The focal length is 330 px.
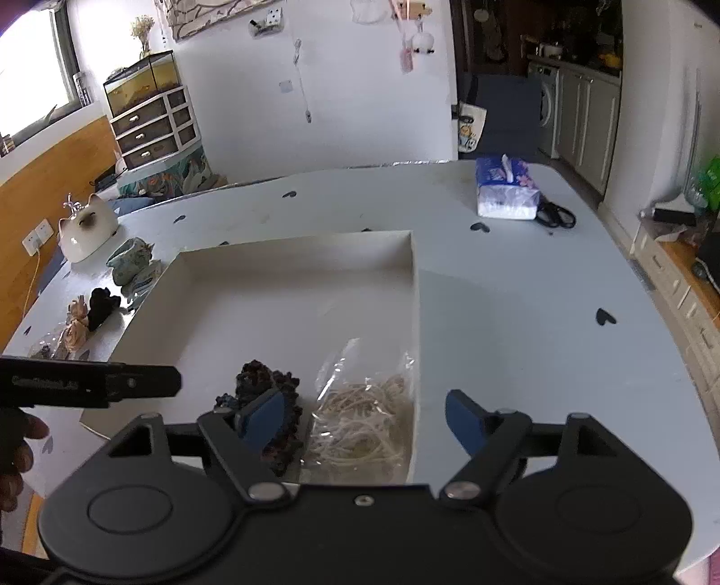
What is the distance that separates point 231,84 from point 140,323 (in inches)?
51.38

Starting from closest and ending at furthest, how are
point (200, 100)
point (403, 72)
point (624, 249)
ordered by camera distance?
1. point (403, 72)
2. point (200, 100)
3. point (624, 249)

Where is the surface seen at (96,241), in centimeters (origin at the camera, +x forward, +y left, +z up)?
(60.7, 66.1, 17.3)

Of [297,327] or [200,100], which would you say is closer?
[297,327]

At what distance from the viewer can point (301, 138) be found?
1.306 meters

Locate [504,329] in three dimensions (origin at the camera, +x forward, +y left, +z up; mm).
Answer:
(307, -133, -16)

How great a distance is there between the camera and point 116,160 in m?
1.275

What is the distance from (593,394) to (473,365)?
0.117 m

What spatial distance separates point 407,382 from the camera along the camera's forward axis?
24.6 cm

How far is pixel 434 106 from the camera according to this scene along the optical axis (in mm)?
1165

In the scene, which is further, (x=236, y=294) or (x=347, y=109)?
(x=347, y=109)

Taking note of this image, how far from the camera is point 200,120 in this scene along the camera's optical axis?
123.0 cm

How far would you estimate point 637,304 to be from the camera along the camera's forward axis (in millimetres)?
297

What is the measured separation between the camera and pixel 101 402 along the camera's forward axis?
11.5 cm

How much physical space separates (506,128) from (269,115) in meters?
1.039

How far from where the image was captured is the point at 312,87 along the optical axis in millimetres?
1132

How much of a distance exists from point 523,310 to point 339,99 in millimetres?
1247

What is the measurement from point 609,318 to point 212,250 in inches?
18.98

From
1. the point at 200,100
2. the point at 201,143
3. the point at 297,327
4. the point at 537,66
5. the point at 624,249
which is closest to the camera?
the point at 297,327

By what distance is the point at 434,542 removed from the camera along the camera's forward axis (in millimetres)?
43

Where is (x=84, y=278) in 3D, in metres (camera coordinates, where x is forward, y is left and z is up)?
(0.533, 0.617, 0.075)

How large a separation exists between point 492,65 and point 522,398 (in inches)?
135.29
